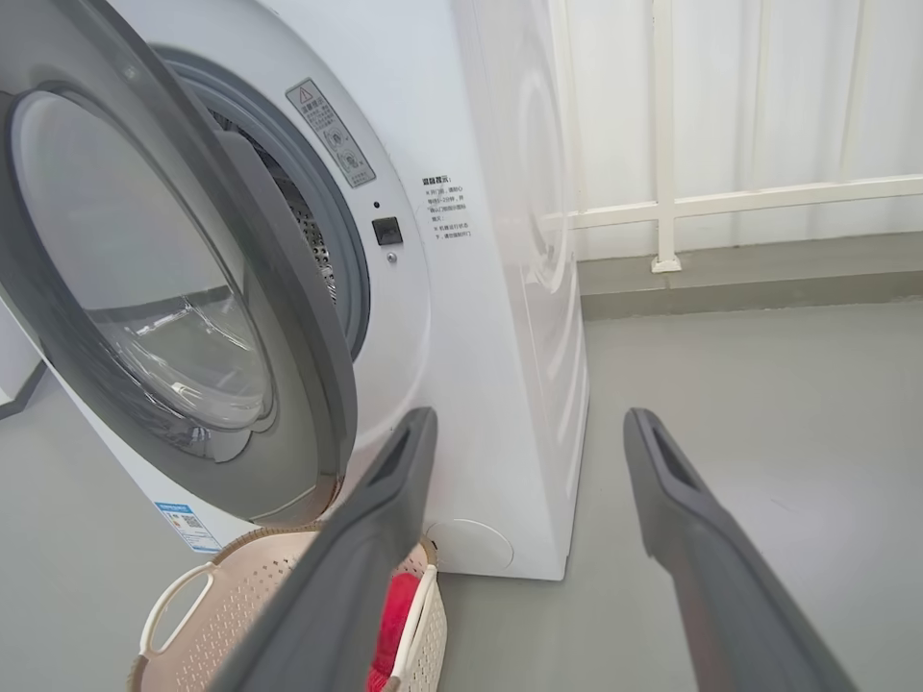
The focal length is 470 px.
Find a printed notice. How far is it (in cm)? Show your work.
Pixel: (444, 193)
Opposite edges: (440, 176), (452, 238)
Size in the image = sqrt((452 - 440)**2 + (238 - 176)**2) = 63 px
Actual size ~ 4.5 cm
Distance = focal length * actual size / size in the image = 470 * 4.5 / 63 = 33.6 cm
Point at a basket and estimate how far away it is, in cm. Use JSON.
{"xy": [252, 563], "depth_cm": 58.3}
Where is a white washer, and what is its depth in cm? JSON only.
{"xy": [372, 104], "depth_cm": 32.7}
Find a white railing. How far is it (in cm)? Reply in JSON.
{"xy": [671, 208], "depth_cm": 119.3}
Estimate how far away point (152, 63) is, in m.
0.215
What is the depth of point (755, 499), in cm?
66.8
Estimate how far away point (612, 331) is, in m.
1.188
